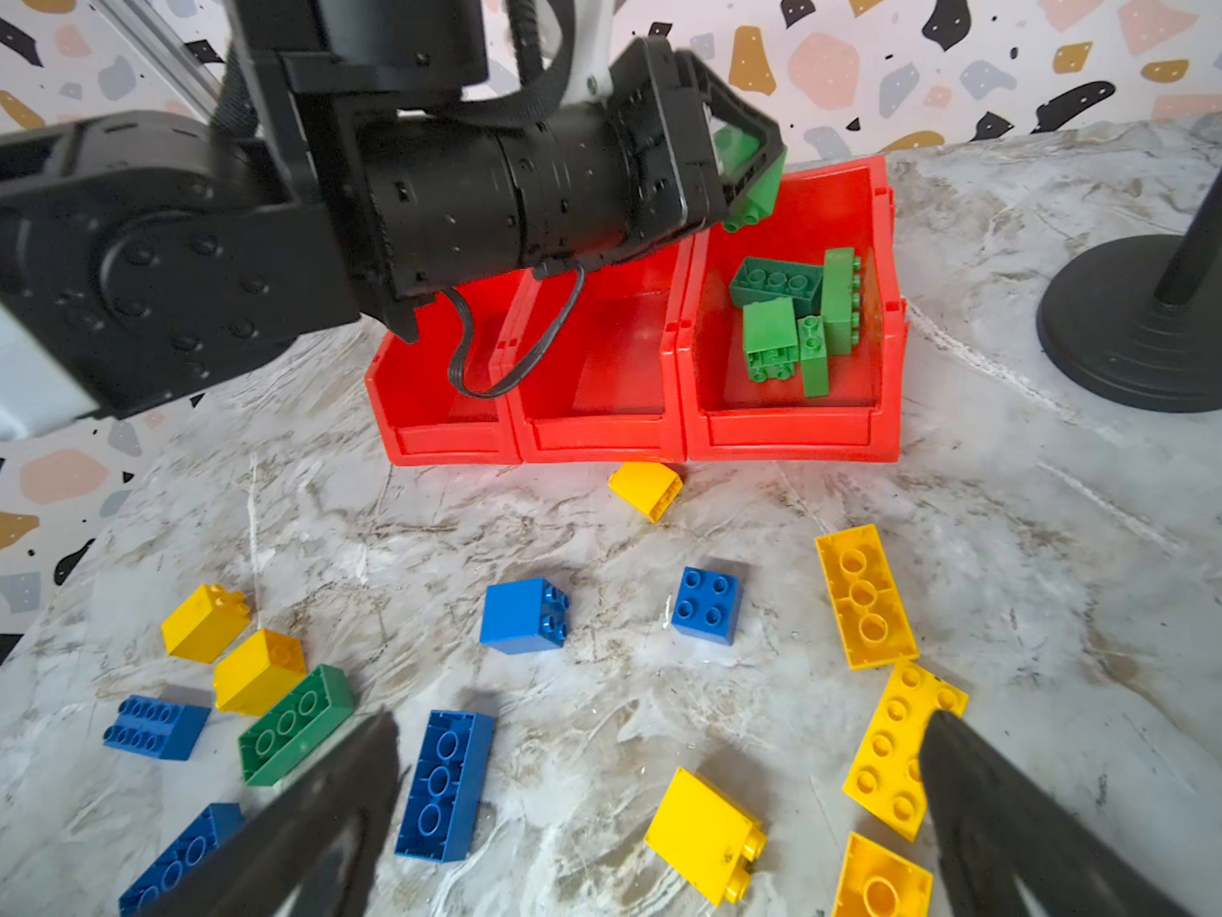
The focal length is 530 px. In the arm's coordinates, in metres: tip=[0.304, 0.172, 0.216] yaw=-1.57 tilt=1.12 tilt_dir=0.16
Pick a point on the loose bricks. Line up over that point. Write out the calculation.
Loose bricks: pixel (524, 618)
Spot straight below the gripper: (792, 805)
Gap right in the picture: about -0.136 m
Gap up in the picture: about 0.087 m
Picture right, in the arm's axes = (cos(yaw), sin(yaw)) = (cos(-1.57), sin(-1.57)) = (0.001, -1.000)
Picture up, in the arm's axes = (-sin(yaw), cos(yaw)) = (1.000, 0.001)
Move = gap right * picture right + gap up * picture up = -0.136 * (0.001, -1.000) + 0.087 * (1.000, 0.001) = (0.087, 0.136) m
Goal = tip + move = (0.304, 0.172) + (0.087, 0.136) = (0.391, 0.308) m
Distance to move = sqrt(0.087^2 + 0.136^2) = 0.161 m
Lined up already (within 0.02 m)? 0.161 >= 0.02, so no
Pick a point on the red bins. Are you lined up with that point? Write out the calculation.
Red bins: pixel (595, 445)
Spot straight below the gripper: (792, 805)
Gap right in the picture: about -0.095 m
Gap up in the picture: about 0.186 m
Picture right, in the arm's axes = (cos(yaw), sin(yaw)) = (cos(-1.57), sin(-1.57)) = (0.001, -1.000)
Picture up, in the arm's axes = (-sin(yaw), cos(yaw)) = (1.000, 0.001)
Move = gap right * picture right + gap up * picture up = -0.095 * (0.001, -1.000) + 0.186 * (1.000, 0.001) = (0.186, 0.095) m
Goal = tip + move = (0.304, 0.172) + (0.186, 0.095) = (0.490, 0.267) m
Distance to move = sqrt(0.186^2 + 0.095^2) = 0.209 m
Lined up (within 0.02 m)? 0.209 >= 0.02, so no
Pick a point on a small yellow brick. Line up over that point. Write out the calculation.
Small yellow brick: pixel (646, 487)
Spot straight below the gripper: (792, 805)
Gap right in the picture: about -0.066 m
Gap up in the picture: about 0.162 m
Picture right, in the arm's axes = (cos(yaw), sin(yaw)) = (cos(-1.57), sin(-1.57)) = (0.001, -1.000)
Picture up, in the arm's axes = (-sin(yaw), cos(yaw)) = (1.000, 0.001)
Move = gap right * picture right + gap up * picture up = -0.066 * (0.001, -1.000) + 0.162 * (1.000, 0.001) = (0.162, 0.066) m
Goal = tip + move = (0.304, 0.172) + (0.162, 0.066) = (0.466, 0.238) m
Distance to move = sqrt(0.162^2 + 0.066^2) = 0.175 m
Lined up already (within 0.02 m)? 0.175 >= 0.02, so no
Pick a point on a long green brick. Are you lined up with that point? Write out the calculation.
Long green brick: pixel (295, 724)
Spot straight below the gripper: (792, 805)
Gap right in the picture: about -0.300 m
Gap up in the picture: about 0.046 m
Picture right, in the arm's axes = (cos(yaw), sin(yaw)) = (cos(-1.57), sin(-1.57)) = (0.001, -1.000)
Picture up, in the arm's axes = (-sin(yaw), cos(yaw)) = (1.000, 0.001)
Move = gap right * picture right + gap up * picture up = -0.300 * (0.001, -1.000) + 0.046 * (1.000, 0.001) = (0.046, 0.300) m
Goal = tip + move = (0.304, 0.172) + (0.046, 0.300) = (0.350, 0.472) m
Distance to move = sqrt(0.046^2 + 0.300^2) = 0.304 m
Lined up (within 0.02 m)? 0.304 >= 0.02, so no
